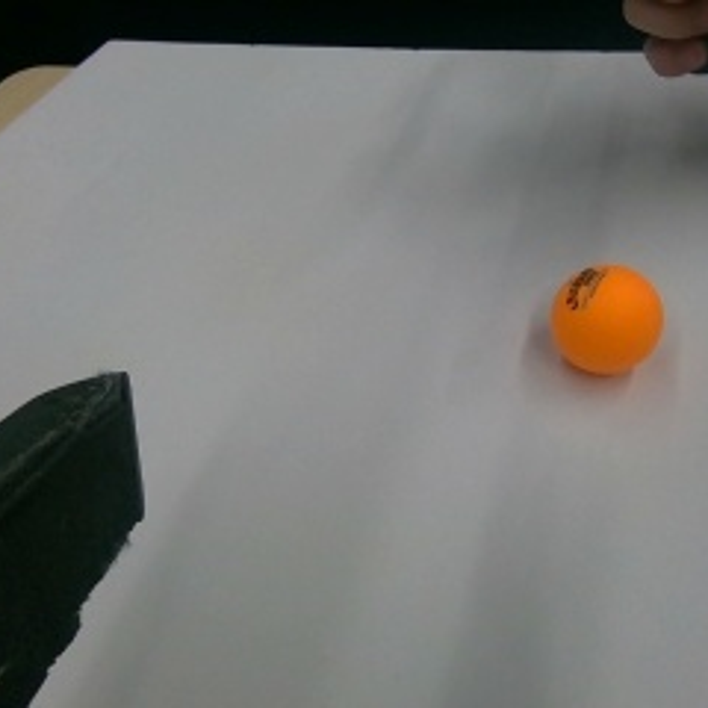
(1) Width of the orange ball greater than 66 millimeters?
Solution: Nope
